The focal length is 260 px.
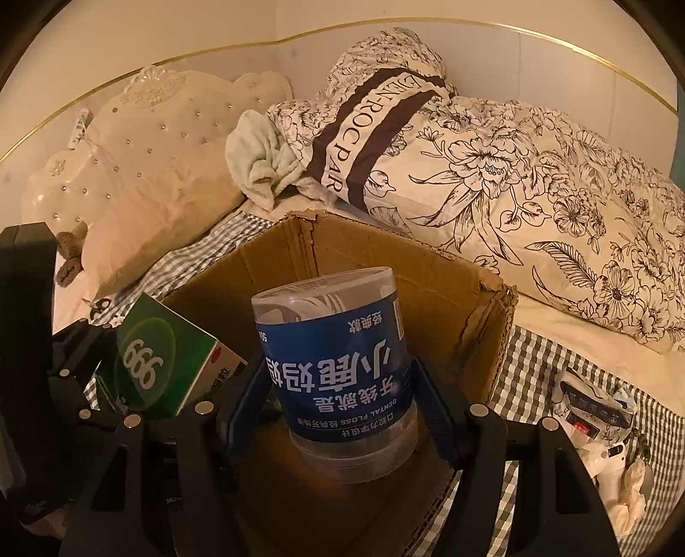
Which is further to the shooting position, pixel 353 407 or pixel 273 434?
pixel 273 434

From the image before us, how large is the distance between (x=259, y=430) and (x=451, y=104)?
593mm

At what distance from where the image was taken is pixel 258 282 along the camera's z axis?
0.258 meters

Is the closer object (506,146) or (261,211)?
(506,146)

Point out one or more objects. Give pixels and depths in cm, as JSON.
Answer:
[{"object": "duvet", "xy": [535, 180], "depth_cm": 29.3}, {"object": "floss tub", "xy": [338, 364], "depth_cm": 8.8}]

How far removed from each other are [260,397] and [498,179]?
393mm

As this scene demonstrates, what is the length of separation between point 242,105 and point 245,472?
1.495 metres

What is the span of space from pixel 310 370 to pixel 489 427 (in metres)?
0.064

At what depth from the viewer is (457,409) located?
3.03 inches

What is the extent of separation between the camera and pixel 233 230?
20.41 inches

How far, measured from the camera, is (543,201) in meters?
0.284

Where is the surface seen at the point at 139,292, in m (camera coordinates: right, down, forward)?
(-0.376, 0.009, 0.386)

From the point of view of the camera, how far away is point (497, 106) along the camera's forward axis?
1.442 ft

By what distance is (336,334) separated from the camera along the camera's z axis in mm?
87

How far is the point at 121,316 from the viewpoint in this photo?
337 mm

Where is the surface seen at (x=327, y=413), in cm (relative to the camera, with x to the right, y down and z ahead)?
(-0.5, 4.6, 9.1)

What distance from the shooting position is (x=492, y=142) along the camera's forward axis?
1.055 feet
